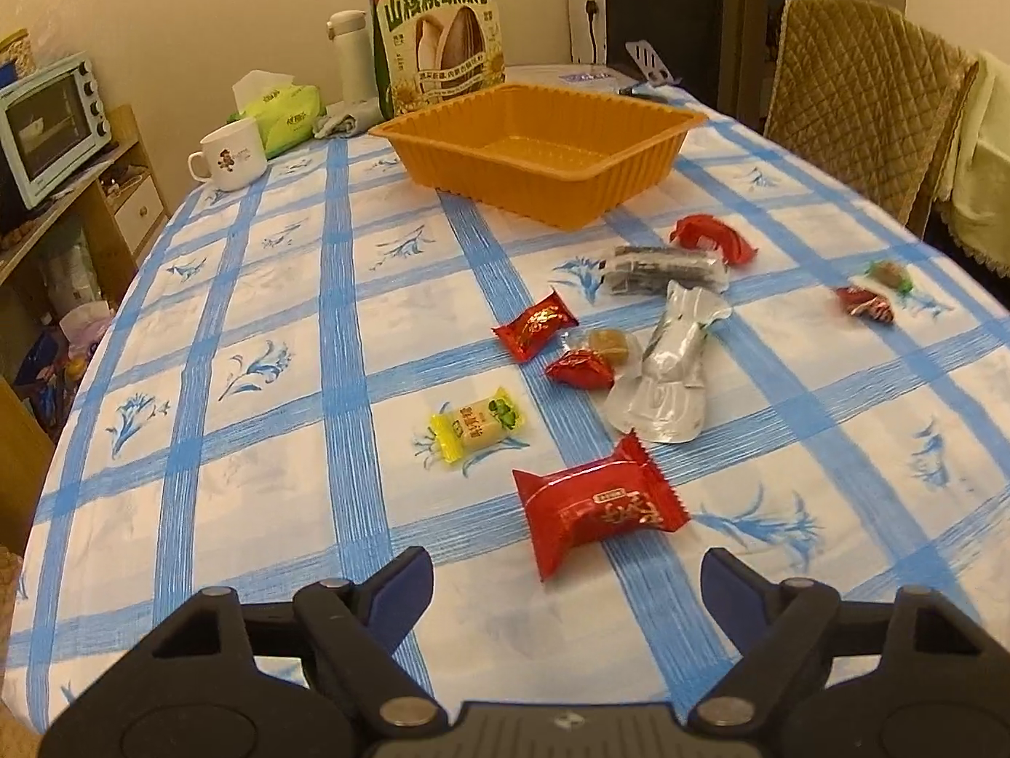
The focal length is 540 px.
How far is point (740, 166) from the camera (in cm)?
52.1
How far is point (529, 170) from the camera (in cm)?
36.7
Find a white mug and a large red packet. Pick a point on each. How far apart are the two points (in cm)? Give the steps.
White mug: at (232, 155), depth ≈ 54.5 cm
Large red packet: at (620, 493), depth ≈ 22.3 cm
Gap in the image plane ≈ 59.4 cm
Depth gap = 54.5 - 22.3 = 32.2 cm
Distance = sqrt(gap in the image plane^2 + depth gap^2) = sqrt(59.4^2 + 32.2^2) = 67.6 cm
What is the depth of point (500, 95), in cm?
55.7
